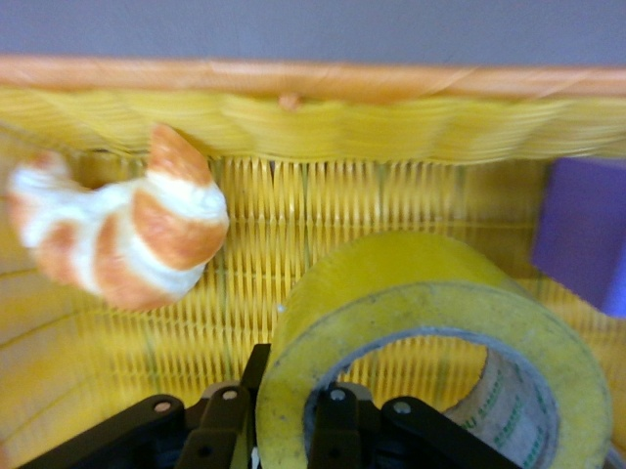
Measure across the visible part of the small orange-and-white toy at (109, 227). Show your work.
Actual span ≈ 9.8 cm
Edges: (26, 247), (225, 201)
Span in pixels = sqrt((225 - 26)^2 + (247 - 201)^2) = 204 px
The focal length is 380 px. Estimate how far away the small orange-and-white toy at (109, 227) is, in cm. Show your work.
Depth = focal length * actual span / span in pixels = 380 * 9.8 / 204 = 18.3 cm
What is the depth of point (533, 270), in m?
0.22
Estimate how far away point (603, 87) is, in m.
0.14
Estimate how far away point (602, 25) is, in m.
0.19
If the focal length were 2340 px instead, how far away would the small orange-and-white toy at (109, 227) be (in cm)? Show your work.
Depth = focal length * actual span / span in pixels = 2340 * 9.8 / 204 = 112.4 cm
